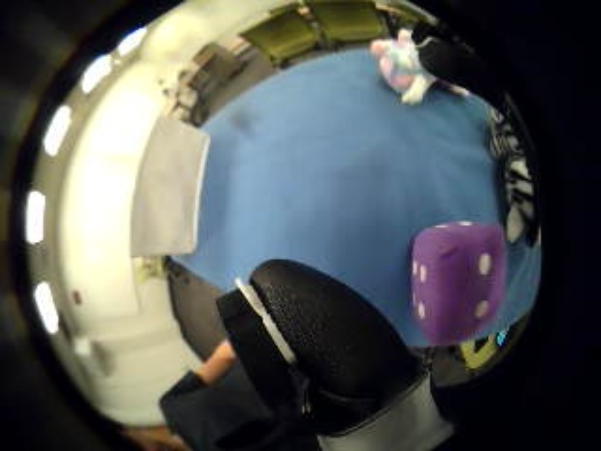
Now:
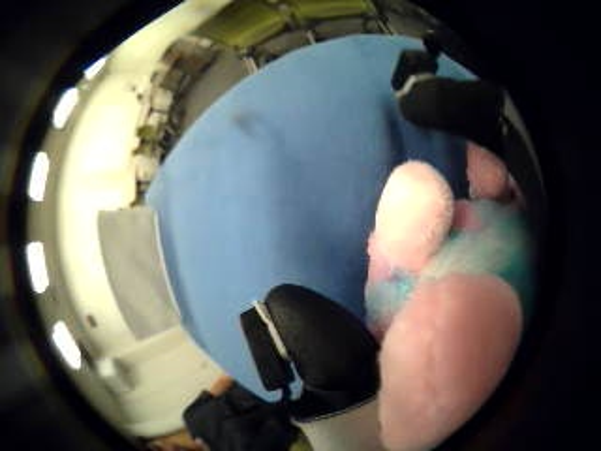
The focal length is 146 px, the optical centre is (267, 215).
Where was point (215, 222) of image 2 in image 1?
[301, 95]
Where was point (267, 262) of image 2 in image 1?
[341, 96]
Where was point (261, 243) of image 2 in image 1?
[337, 90]
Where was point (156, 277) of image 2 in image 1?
[192, 189]
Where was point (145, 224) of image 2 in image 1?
[198, 141]
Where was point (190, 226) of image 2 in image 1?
[270, 110]
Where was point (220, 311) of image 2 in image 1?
[292, 156]
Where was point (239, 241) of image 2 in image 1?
[322, 95]
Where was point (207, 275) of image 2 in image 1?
[284, 131]
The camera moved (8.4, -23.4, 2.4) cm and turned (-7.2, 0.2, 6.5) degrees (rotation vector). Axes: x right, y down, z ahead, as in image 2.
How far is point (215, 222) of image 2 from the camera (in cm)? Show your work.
Same point in image 1: (301, 95)
Lens distortion: too large to triangulate
Depth ≈ 14.3 cm
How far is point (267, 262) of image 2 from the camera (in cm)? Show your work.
Same point in image 1: (341, 96)
Lens distortion: too large to triangulate
Depth ≈ 10.7 cm
